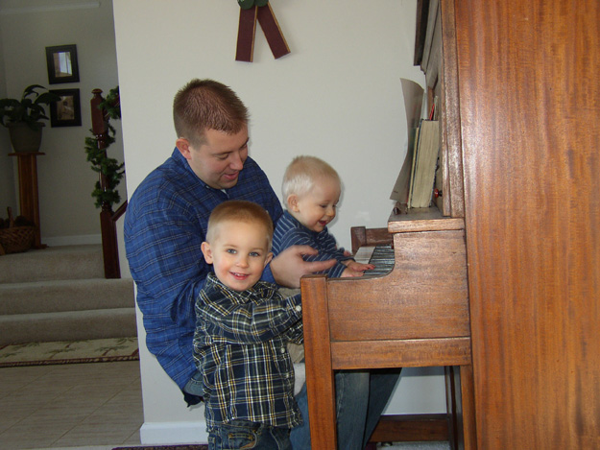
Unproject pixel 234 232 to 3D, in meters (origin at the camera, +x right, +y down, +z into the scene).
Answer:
(-0.14, 0.02, 1.20)

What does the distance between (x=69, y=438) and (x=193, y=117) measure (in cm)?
186

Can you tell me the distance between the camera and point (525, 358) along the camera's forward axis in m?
0.94

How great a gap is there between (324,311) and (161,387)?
1545 millimetres

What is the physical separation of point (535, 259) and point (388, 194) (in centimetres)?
124

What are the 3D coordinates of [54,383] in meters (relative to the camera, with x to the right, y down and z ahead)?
(-1.48, 0.95, 3.40)

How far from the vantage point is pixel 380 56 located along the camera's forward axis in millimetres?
2086

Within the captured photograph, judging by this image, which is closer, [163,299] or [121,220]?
[163,299]

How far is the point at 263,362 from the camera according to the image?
1.20m

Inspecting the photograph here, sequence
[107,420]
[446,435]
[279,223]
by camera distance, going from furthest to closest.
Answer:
[107,420]
[446,435]
[279,223]

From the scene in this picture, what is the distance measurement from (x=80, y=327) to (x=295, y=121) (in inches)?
116

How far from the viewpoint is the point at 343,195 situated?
2158 millimetres

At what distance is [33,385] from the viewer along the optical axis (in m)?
3.38

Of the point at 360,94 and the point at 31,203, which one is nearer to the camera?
the point at 360,94

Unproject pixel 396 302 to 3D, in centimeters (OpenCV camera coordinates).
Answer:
(17, 13, 98)

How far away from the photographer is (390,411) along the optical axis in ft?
7.32

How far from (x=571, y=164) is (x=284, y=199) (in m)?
0.81

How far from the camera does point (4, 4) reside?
6.27 meters

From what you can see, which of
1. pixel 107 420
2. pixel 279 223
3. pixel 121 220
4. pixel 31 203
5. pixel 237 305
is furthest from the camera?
pixel 31 203

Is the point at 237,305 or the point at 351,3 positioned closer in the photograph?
the point at 237,305

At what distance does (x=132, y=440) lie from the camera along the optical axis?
2.48m

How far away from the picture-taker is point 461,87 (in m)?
0.93

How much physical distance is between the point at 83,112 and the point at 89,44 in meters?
0.75
